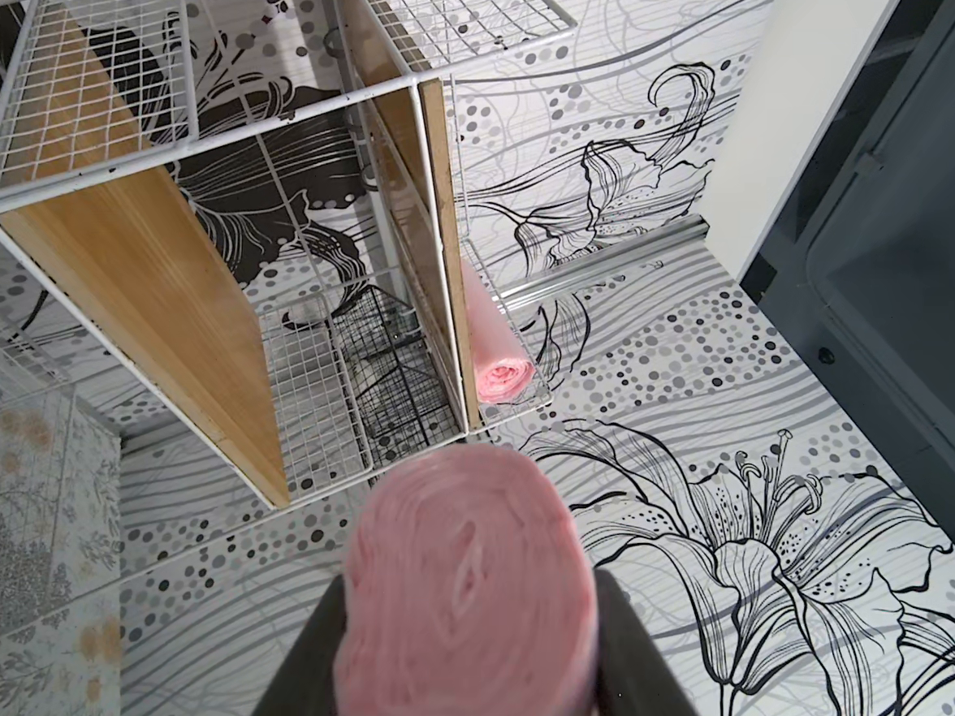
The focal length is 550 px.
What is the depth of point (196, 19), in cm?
45.1
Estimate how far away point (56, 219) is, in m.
0.23
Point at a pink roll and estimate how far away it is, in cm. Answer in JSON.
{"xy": [468, 644], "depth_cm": 7.5}
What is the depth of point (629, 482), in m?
0.72
